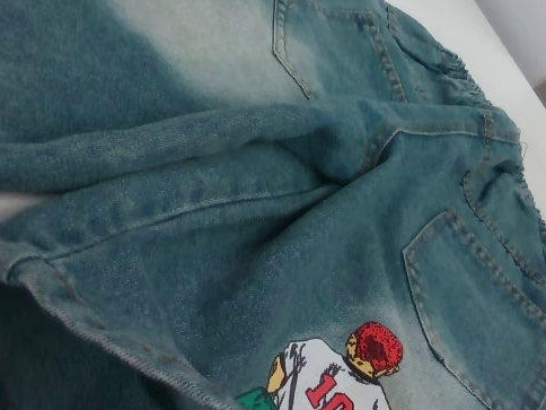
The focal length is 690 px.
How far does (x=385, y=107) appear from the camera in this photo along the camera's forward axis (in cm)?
40.1

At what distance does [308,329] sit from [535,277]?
251 mm

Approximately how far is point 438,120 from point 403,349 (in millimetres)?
167

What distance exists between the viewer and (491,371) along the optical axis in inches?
15.35

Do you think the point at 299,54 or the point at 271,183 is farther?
the point at 299,54

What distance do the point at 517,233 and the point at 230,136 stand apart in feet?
0.969

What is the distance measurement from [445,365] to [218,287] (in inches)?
5.75

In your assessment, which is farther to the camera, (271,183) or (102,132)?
(271,183)

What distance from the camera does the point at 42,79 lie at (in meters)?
0.266

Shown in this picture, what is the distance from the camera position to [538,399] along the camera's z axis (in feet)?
1.323

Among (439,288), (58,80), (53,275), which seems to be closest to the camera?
(53,275)

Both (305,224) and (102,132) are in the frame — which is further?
(305,224)

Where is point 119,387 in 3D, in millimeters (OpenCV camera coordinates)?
(-50, 60, 225)

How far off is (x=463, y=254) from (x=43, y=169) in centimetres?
29.2

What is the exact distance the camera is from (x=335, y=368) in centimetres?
30.6

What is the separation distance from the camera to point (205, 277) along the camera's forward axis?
0.276 m

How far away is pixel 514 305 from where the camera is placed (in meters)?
0.453

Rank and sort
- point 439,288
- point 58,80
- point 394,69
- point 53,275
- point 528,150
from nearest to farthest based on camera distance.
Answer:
point 53,275 < point 58,80 < point 439,288 < point 394,69 < point 528,150

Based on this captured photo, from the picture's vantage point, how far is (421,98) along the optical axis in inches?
20.69

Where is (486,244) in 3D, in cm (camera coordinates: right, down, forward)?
(14.4, 2.6, 47.5)

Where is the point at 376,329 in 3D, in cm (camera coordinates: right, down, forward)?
(4.9, 6.0, 33.7)

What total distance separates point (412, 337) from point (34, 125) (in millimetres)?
213

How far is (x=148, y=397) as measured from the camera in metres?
0.228
